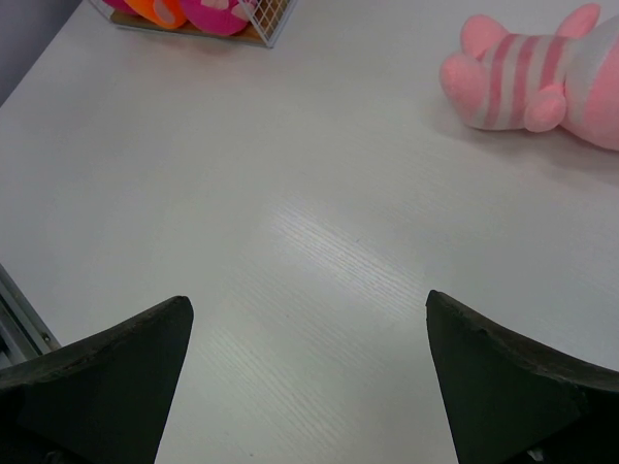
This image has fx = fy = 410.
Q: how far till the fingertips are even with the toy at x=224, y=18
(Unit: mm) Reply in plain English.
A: The forward offset of the toy at x=224, y=18 from the gripper's fingertips along the approach axis is 406 millimetres.
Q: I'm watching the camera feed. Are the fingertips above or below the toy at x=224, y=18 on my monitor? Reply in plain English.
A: In the picture, the fingertips are below the toy at x=224, y=18.
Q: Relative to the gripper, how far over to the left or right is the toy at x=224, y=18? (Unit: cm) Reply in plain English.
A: Compared with the fingertips, the toy at x=224, y=18 sits off to the side by 10.1 centimetres left.
